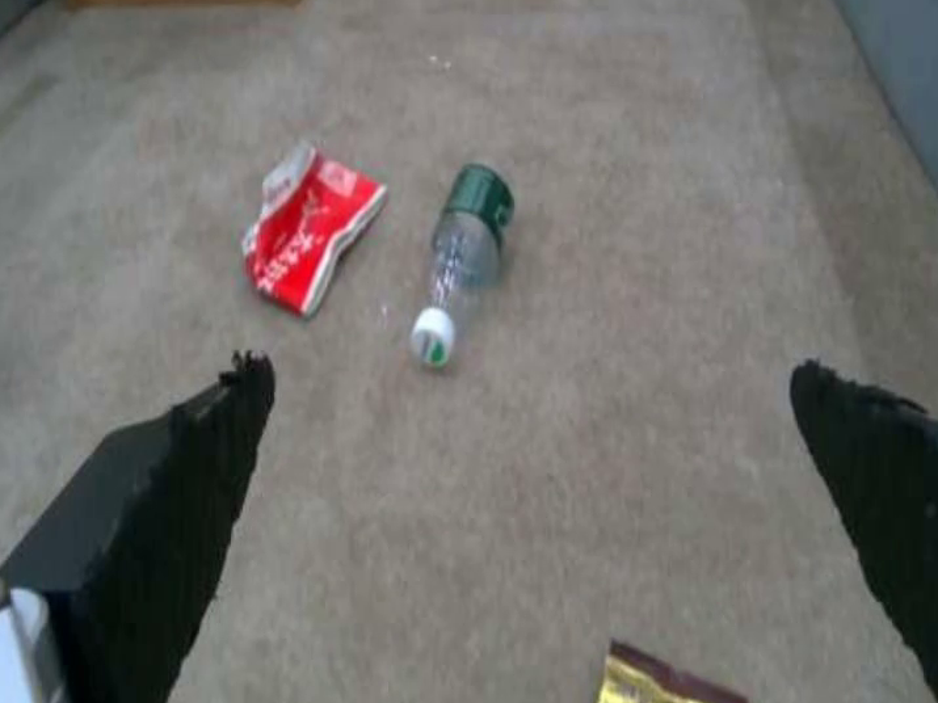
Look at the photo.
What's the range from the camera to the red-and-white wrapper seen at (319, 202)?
625 millimetres

